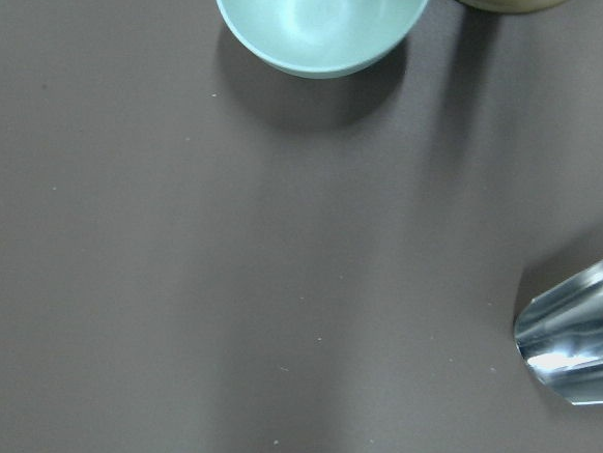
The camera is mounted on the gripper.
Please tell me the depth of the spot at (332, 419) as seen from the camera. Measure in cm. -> ~32.6 centimetres.
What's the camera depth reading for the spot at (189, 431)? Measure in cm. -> ~33.5 centimetres.
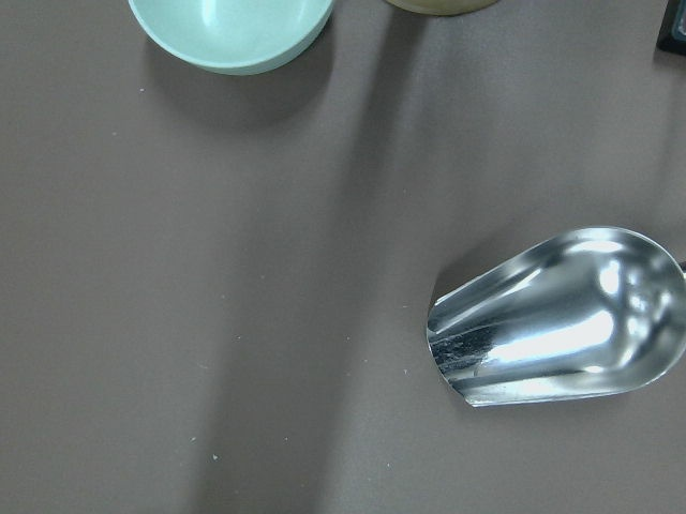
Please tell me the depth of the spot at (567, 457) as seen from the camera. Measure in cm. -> ~32.2 centimetres.
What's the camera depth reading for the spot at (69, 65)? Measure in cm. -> ~35.8 centimetres.
